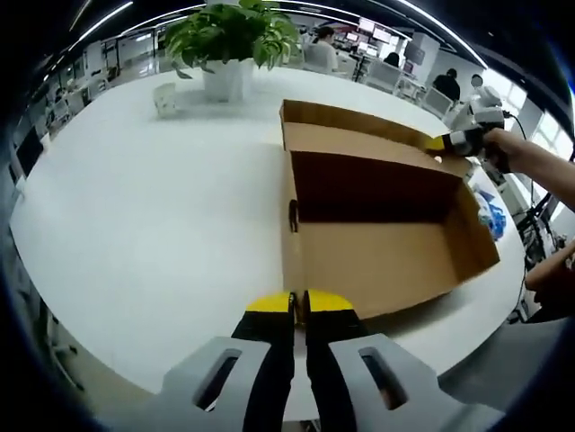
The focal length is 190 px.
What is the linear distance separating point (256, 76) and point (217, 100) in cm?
31.1

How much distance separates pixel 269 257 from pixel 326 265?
6.4cm

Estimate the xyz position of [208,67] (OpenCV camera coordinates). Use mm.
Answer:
(-215, -350, 336)

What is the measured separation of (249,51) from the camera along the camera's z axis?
0.322 meters

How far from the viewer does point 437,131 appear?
0.679 meters

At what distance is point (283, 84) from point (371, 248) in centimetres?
65.3

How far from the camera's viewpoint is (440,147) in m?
0.269

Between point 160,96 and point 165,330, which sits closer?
point 165,330

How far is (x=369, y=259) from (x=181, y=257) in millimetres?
226

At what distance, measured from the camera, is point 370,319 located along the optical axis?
6.92 inches

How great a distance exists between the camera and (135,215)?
206mm

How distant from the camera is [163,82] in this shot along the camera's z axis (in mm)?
573

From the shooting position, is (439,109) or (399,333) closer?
(399,333)

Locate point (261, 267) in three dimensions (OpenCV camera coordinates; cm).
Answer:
(-3.8, 6.5, 20.3)

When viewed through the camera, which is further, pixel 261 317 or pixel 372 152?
pixel 372 152

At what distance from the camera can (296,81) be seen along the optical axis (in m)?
0.649

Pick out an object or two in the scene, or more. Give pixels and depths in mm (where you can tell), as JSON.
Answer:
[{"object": "open brown cardboard shoe box", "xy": [386, 261], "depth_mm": 213}, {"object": "white table", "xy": [154, 225], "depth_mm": 205}, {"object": "small white cup", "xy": [165, 96], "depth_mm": 330}, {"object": "potted plant", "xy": [228, 46]}]

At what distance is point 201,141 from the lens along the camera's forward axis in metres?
0.320
